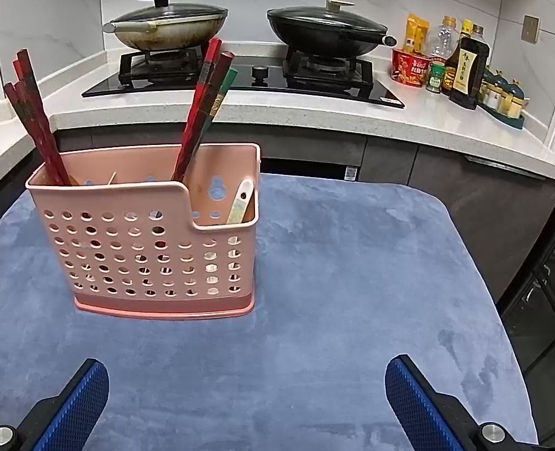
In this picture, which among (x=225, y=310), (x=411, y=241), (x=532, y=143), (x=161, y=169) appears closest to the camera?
(x=161, y=169)

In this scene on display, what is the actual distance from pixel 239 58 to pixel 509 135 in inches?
33.19

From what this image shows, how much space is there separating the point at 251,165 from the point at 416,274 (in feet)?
0.771

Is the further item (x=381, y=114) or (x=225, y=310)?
(x=381, y=114)

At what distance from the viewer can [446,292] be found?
364 millimetres

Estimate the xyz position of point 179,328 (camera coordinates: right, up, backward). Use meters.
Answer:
(-0.090, -0.094, -0.299)

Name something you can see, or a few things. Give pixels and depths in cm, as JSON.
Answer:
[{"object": "blue cloth", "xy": [301, 338], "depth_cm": 30.4}, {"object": "pale spoon", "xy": [240, 205], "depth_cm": 29.9}, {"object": "pink perforated utensil holder", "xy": [156, 248], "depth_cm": 25.6}]

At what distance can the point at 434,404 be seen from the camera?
81 mm

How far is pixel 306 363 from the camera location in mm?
283

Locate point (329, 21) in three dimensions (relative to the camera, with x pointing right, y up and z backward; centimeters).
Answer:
(13.3, 49.2, -71.6)

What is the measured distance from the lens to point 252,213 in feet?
0.912

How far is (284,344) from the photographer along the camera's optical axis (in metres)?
0.297

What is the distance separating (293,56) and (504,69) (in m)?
0.808

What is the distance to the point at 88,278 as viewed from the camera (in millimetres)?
278

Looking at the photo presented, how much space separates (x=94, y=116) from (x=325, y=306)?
1.995ft

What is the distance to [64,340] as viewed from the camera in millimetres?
270

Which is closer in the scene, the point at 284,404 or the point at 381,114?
the point at 284,404

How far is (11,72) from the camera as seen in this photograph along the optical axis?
0.583 meters
